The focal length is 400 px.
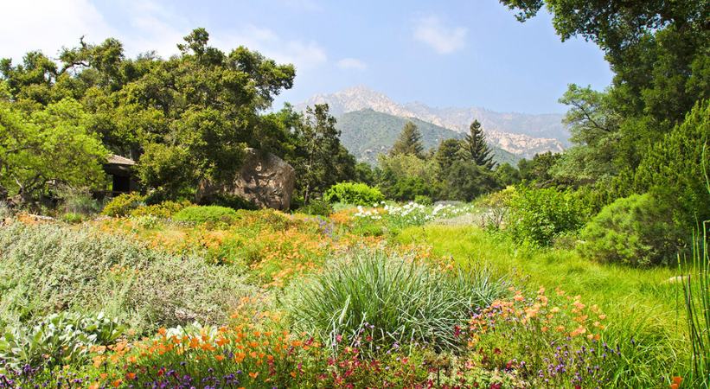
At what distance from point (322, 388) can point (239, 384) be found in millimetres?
460

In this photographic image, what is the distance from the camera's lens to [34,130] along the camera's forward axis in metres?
12.3

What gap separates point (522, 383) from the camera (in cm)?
246

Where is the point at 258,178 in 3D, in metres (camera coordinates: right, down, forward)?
(-4.55, -0.75, 18.92)

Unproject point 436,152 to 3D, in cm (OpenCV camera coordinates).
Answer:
(1262, -651, 6250)

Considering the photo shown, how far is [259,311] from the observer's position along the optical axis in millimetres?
3676

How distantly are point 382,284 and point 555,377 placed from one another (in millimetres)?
1449

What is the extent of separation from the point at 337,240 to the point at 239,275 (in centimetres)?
274

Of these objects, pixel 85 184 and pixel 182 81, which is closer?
pixel 85 184

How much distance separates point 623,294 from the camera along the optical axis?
4.64 m

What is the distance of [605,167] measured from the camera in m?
20.3

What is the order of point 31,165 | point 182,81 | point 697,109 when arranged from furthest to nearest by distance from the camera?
1. point 182,81
2. point 31,165
3. point 697,109

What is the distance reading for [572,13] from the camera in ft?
28.1

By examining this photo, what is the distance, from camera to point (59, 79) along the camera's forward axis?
23891 mm

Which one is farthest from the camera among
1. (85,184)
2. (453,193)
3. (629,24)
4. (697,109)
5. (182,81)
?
(453,193)

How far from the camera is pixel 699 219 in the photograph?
5.66 m

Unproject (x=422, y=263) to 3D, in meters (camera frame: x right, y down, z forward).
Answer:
(0.68, 0.69, 4.05)

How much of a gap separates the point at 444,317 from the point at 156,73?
72.2 feet

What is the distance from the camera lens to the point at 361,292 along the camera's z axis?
333 cm

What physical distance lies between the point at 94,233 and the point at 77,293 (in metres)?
2.77

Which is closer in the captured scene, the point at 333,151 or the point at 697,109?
the point at 697,109

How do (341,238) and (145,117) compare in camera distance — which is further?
(145,117)

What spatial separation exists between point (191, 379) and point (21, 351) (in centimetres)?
161
